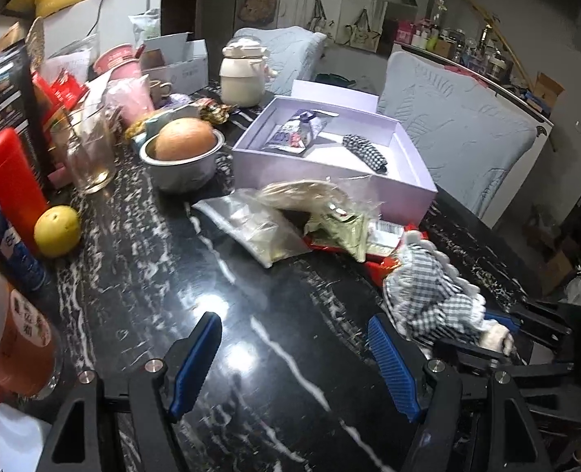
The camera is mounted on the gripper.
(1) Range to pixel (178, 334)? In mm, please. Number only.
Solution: 166
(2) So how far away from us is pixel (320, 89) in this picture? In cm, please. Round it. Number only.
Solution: 56
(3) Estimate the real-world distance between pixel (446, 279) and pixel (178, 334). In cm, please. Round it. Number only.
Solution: 19
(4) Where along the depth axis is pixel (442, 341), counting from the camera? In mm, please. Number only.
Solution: 132
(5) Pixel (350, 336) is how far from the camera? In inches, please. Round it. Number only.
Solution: 7
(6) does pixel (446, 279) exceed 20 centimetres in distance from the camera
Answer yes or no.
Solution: No
